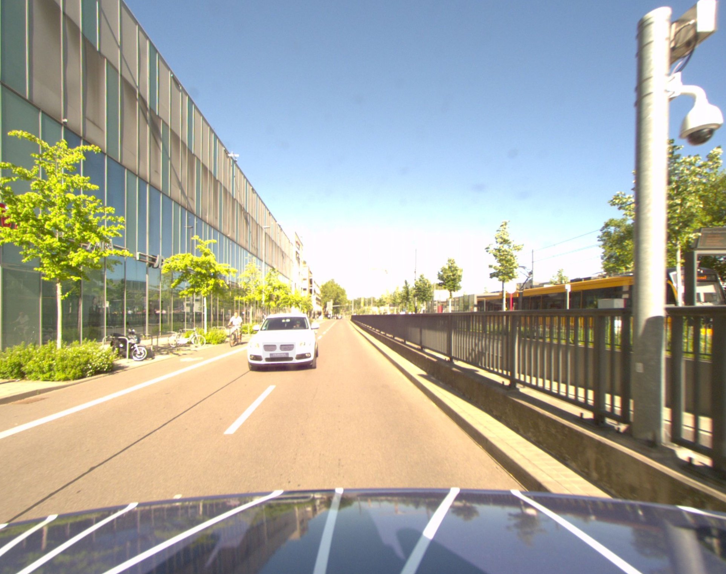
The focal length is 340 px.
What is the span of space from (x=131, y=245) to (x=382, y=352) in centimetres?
1472

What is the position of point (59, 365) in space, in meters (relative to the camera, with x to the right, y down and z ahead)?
(-7.65, 1.95, 7.97)

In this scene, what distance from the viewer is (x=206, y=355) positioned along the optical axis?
557 inches

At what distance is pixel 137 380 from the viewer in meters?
8.77

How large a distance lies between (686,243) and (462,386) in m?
8.93

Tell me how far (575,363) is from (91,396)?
9.10 metres

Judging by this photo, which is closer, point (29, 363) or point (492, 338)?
point (492, 338)

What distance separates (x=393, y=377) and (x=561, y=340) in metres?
5.84

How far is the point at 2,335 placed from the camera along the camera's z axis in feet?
34.4

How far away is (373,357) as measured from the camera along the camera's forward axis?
1298 cm

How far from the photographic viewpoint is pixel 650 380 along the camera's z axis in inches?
94.9

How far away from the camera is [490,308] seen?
111 feet

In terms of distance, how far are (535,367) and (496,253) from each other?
1770 cm

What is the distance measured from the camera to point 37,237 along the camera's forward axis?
835 cm

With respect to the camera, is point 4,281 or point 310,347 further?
point 4,281

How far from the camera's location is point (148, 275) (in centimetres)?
1914

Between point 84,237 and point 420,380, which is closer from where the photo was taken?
point 420,380

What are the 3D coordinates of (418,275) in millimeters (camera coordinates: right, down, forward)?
(6263, -1169, 40162)

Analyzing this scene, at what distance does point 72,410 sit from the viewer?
6009mm

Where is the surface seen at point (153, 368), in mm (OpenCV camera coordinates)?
(-7082, 2724, 10903)

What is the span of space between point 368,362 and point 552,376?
853cm

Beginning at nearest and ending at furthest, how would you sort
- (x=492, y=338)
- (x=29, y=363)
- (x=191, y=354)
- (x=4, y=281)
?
(x=492, y=338) < (x=29, y=363) < (x=4, y=281) < (x=191, y=354)

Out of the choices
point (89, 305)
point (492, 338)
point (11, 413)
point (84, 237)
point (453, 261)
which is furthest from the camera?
point (453, 261)
